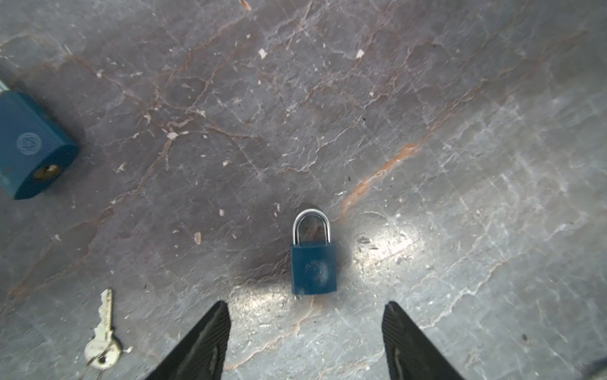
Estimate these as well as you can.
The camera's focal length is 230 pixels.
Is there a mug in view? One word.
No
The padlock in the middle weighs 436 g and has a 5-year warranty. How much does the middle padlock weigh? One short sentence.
The middle padlock weighs 436 g.
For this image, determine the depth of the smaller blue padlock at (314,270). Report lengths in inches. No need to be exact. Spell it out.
five inches
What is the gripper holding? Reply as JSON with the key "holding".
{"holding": null}
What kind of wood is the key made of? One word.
Metal
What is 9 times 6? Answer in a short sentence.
9 times 6 is 54.
